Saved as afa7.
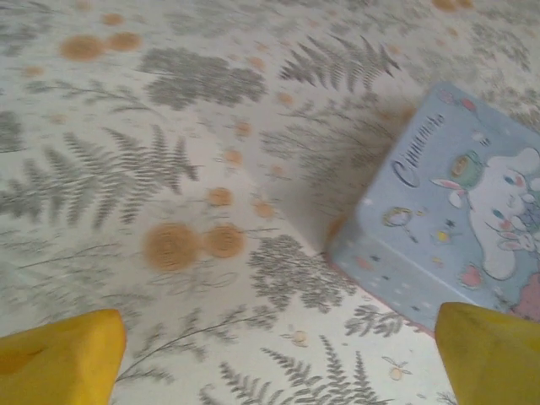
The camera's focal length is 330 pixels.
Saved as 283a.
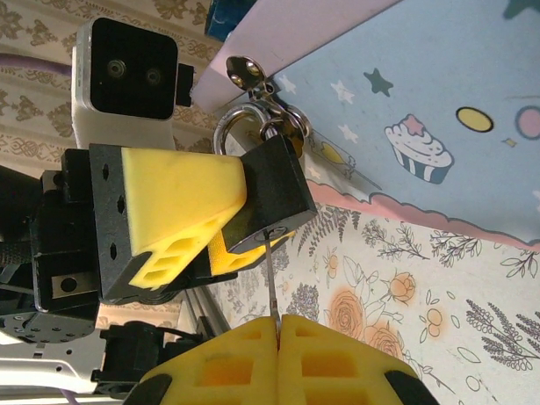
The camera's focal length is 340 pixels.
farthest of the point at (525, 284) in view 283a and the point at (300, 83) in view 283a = the point at (525, 284) in view 283a
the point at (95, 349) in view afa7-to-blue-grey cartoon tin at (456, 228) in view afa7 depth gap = 12.7cm
